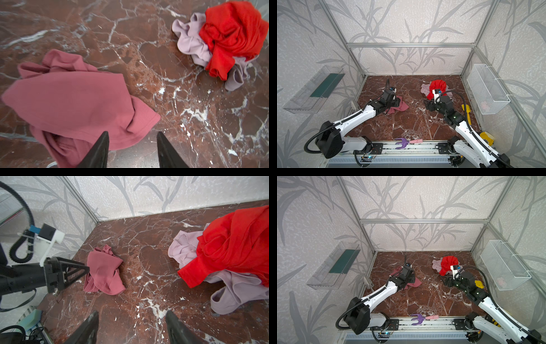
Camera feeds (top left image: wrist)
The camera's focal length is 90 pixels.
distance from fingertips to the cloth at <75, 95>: 5.5 inches.
